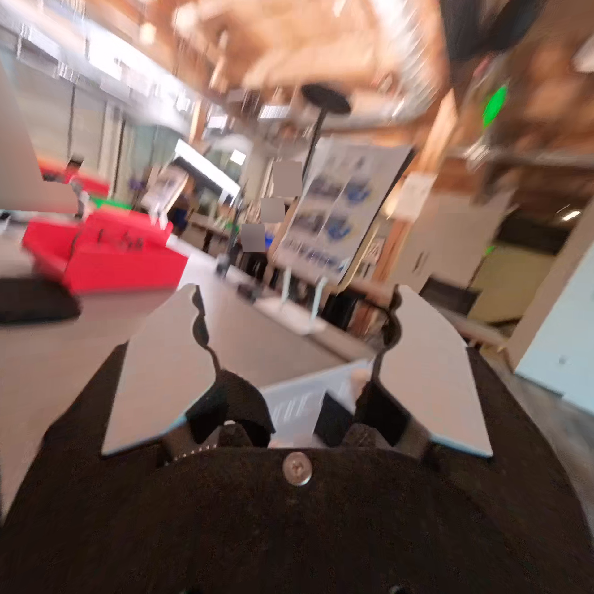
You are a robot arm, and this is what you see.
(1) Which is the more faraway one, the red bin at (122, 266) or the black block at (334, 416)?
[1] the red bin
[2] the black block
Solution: [1] the red bin
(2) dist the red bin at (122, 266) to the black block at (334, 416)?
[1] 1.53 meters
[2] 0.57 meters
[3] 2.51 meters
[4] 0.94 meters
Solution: [2] 0.57 meters
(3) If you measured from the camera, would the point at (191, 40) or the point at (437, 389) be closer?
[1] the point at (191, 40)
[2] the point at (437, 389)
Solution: [2] the point at (437, 389)
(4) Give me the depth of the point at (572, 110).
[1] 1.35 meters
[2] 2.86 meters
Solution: [2] 2.86 meters
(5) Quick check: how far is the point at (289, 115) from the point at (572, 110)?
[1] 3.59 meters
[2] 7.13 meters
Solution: [1] 3.59 meters
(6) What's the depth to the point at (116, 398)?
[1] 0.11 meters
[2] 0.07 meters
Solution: [2] 0.07 meters
